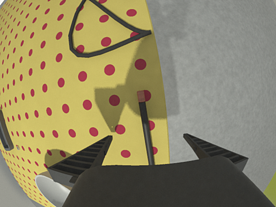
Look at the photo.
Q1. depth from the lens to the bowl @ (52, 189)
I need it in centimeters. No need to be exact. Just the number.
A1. 14

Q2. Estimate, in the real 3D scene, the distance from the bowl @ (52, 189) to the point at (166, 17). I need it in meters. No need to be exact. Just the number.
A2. 1.40

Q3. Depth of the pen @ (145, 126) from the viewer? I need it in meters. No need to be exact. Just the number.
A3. 0.13

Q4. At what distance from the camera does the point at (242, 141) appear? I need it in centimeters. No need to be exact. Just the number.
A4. 112

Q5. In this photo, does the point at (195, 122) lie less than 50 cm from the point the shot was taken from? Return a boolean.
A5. false

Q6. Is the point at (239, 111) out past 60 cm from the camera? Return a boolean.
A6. true

